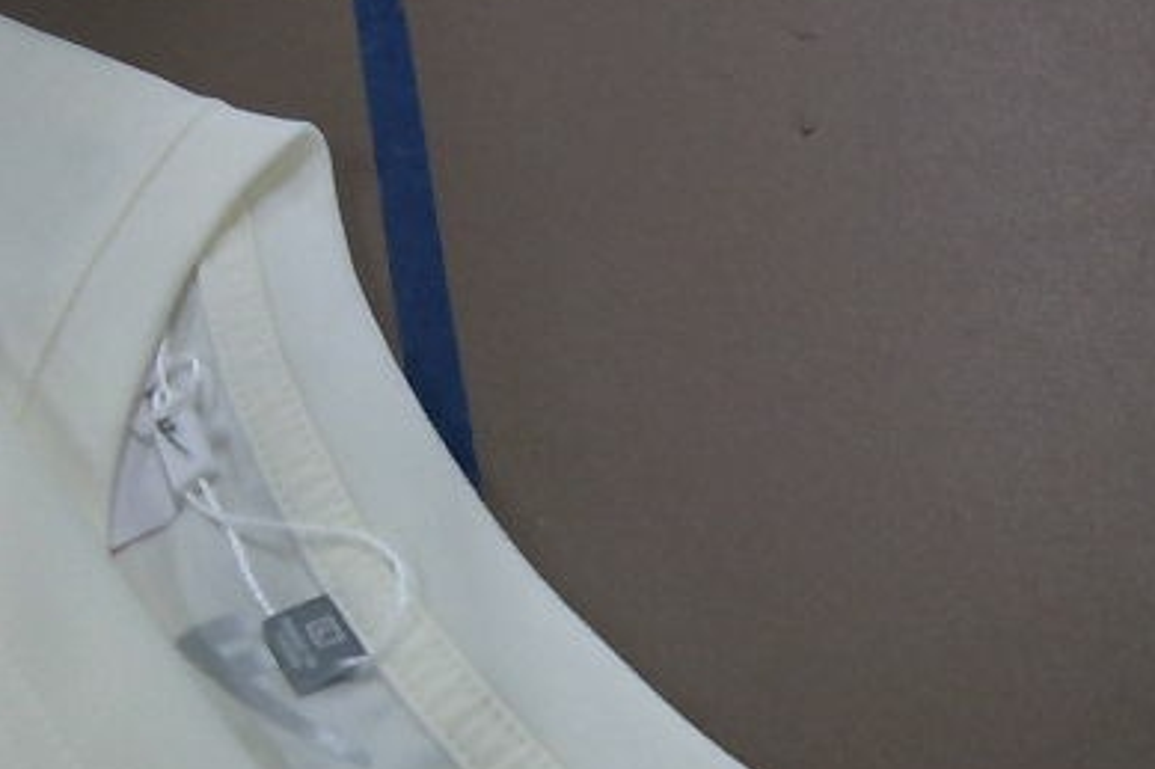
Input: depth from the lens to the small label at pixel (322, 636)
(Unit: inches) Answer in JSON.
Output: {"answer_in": 8.9}
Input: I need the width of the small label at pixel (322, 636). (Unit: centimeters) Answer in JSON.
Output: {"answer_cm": 1.3}
